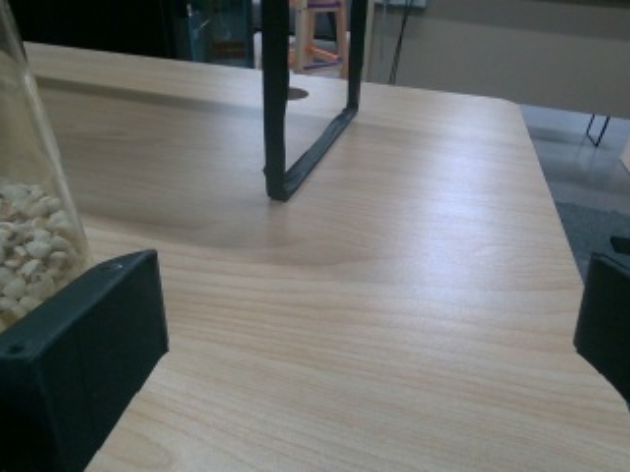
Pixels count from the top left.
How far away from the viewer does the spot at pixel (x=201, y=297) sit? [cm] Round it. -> 20
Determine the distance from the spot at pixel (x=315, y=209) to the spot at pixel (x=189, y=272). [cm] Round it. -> 9
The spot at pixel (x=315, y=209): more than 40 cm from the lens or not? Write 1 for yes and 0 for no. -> 0
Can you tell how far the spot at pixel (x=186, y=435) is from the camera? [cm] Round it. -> 14
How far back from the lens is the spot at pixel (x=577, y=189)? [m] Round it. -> 1.61
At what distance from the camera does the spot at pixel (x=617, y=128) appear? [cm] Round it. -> 217
